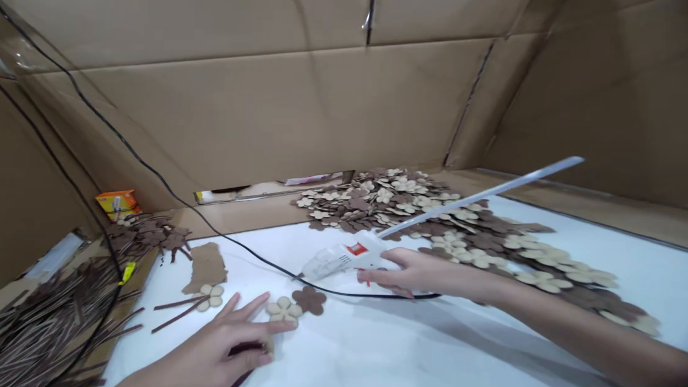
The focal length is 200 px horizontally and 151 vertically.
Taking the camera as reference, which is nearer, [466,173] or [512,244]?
[512,244]

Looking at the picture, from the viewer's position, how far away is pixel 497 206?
1.968ft

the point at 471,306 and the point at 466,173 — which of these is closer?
the point at 471,306

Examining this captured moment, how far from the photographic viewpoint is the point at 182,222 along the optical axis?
38.3cm

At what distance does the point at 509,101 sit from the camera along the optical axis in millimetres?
760

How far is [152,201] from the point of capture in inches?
15.41

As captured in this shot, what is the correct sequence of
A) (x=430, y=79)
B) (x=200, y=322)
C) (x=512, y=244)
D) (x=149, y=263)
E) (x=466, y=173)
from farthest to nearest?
(x=466, y=173) → (x=430, y=79) → (x=512, y=244) → (x=149, y=263) → (x=200, y=322)

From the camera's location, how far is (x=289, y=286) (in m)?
0.29

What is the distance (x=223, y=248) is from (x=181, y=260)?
0.08m

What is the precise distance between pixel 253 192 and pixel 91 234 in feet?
1.46

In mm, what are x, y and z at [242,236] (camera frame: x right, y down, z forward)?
(-217, 128, 384)

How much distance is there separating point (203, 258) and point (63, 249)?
1.116ft

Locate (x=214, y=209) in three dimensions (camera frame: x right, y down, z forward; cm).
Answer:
(-35.5, 6.2, 46.7)

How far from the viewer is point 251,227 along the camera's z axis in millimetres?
416

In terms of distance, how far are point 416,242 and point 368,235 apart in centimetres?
21.6

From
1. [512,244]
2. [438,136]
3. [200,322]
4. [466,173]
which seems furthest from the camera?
[466,173]

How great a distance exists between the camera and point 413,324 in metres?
0.28

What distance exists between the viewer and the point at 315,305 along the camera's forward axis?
267mm

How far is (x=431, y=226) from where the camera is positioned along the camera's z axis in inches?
18.10

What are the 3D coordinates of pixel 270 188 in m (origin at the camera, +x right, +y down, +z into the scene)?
(-0.238, -0.020, 0.609)

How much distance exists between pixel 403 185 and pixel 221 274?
1.539 feet

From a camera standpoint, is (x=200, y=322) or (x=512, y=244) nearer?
(x=200, y=322)

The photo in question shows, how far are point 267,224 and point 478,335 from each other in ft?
1.17
